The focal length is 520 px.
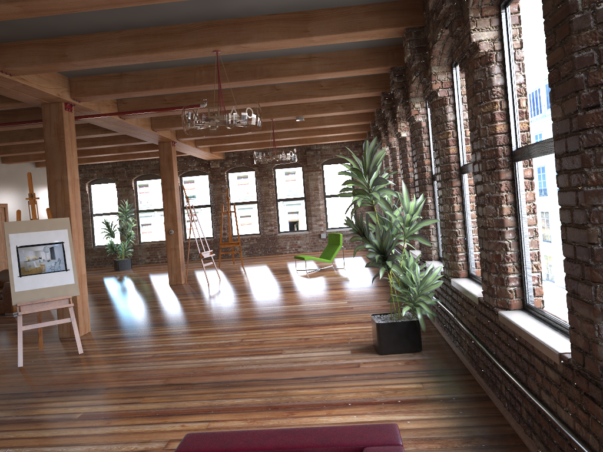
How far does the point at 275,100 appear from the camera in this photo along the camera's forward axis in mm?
8088

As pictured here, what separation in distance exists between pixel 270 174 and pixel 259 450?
46.2ft

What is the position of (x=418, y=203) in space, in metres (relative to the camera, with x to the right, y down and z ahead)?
(1.09, 0.01, 4.86)

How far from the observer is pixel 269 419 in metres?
3.67

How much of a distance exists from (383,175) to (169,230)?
7.13m

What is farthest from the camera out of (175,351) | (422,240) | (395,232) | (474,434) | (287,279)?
(287,279)

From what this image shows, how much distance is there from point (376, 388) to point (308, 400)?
0.56 metres

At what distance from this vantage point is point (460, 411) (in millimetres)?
3561

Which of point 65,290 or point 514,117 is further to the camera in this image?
point 65,290

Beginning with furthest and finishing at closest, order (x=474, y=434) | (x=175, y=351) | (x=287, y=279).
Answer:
(x=287, y=279)
(x=175, y=351)
(x=474, y=434)

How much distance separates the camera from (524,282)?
3381mm

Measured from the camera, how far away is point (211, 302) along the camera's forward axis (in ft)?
28.3

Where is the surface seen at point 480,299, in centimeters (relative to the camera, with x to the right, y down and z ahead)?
(134, 73, 390)

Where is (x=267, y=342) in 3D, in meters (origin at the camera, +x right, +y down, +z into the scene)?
(-0.38, 1.56, 5.80)

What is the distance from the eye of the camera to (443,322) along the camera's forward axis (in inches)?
216

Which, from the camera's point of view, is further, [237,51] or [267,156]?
[267,156]

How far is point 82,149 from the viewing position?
38.1 feet

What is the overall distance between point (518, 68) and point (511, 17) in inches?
13.5

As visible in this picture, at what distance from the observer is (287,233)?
1589 centimetres

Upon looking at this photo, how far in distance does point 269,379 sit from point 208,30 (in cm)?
337

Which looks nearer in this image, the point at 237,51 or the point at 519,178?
the point at 519,178

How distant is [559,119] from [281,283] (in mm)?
8294

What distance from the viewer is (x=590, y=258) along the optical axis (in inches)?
82.8
